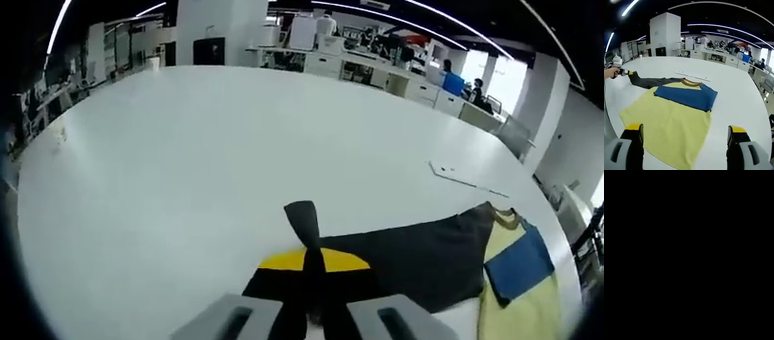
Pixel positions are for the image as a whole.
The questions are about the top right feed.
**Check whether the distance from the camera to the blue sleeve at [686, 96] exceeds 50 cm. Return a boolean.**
false

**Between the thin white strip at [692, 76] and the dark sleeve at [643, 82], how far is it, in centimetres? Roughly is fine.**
35 cm

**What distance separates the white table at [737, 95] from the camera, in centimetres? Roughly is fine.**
36 cm

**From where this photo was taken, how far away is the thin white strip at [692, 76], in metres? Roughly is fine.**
0.54 m

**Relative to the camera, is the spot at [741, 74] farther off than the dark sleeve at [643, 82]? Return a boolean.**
true

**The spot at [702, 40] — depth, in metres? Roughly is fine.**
2.50 m

